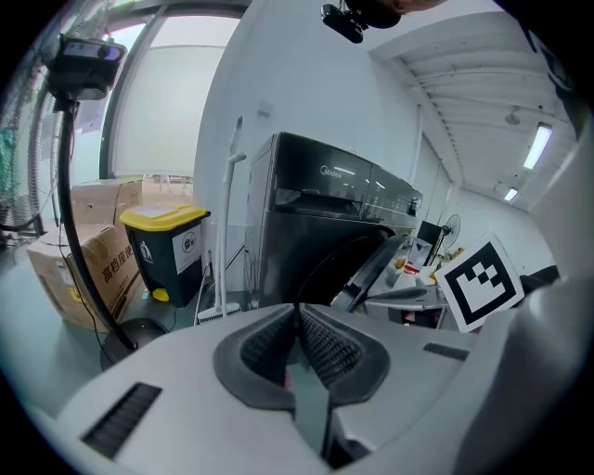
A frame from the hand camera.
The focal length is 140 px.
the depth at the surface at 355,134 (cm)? 104.6 centimeters
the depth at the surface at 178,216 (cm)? 57.7 centimeters
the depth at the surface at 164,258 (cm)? 55.3 centimeters
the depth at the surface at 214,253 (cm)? 87.2 centimeters
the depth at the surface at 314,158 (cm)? 22.9 centimeters
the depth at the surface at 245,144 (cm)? 78.5 centimeters
